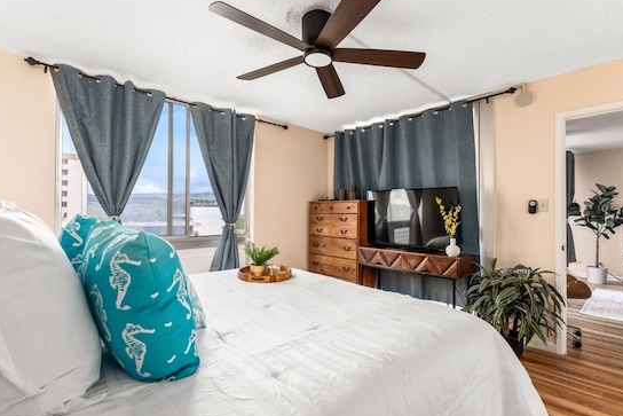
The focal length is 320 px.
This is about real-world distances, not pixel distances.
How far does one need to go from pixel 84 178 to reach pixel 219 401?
3.01 meters

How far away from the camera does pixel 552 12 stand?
6.48ft

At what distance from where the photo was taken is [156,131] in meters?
3.50

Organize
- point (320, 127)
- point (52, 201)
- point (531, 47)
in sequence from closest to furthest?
point (531, 47), point (52, 201), point (320, 127)

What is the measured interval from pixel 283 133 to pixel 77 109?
2.34 m

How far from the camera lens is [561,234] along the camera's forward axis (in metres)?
2.80

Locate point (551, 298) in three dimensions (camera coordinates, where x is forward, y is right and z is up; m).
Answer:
(2.71, 2.09, -0.79)

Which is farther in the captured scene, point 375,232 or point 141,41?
point 375,232

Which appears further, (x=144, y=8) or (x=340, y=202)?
(x=340, y=202)

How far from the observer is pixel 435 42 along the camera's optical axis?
237 cm

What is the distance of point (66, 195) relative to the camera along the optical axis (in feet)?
9.80

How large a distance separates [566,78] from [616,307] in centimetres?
315

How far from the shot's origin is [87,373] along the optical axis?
32.8 inches

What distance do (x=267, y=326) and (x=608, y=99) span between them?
3279mm

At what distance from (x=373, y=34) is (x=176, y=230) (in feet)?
9.48

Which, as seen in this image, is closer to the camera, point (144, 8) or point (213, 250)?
point (144, 8)

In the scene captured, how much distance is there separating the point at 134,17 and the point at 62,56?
1034 mm

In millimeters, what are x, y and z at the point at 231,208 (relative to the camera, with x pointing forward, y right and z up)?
(3894, -968, 0)

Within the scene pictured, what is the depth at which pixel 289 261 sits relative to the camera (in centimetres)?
447

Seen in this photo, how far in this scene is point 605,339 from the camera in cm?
301

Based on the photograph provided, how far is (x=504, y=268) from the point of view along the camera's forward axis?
3.17 meters

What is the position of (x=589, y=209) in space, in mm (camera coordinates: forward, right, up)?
(5664, 5068, -21)

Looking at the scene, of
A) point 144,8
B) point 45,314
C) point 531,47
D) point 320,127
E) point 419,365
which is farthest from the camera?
point 320,127
